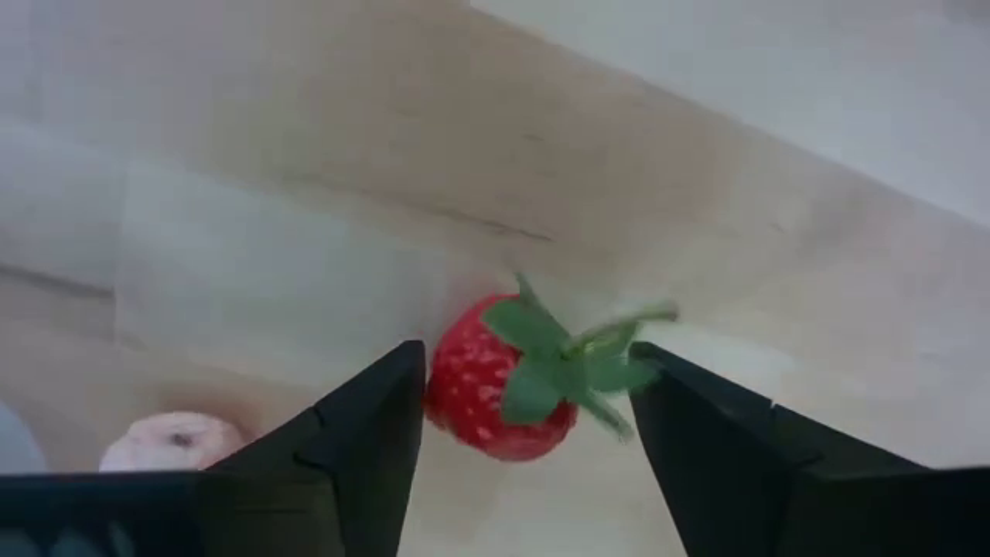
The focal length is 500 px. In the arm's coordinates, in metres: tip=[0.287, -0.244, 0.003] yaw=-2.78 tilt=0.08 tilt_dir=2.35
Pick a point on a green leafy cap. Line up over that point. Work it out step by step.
Green leafy cap: at (535, 384)
Going straight down, the gripper lands at: (541, 364)
Gap right in the image: about -0.003 m
Gap up in the image: about 0.008 m, after correcting for the viewing angle (in raw pixels, the point is below the landing spot)
Image right, in the arm's axes = (cos(yaw), sin(yaw)) = (cos(-2.78), sin(-2.78)) = (-0.935, -0.354)
Image up, in the arm's axes = (-sin(yaw), cos(yaw)) = (0.354, -0.935)
Move = gap right * image right + gap up * image up = -0.003 * (-0.935, -0.354) + 0.008 * (0.354, -0.935) = (0.006, -0.006) m
New position = tip + move = (0.287, -0.244) + (0.006, -0.006) = (0.293, -0.250) m
Length of the move = sqrt(0.006^2 + (-0.006)^2) = 0.008 m
Lined up already (within 0.02 m)? 0.008 < 0.02, so yes
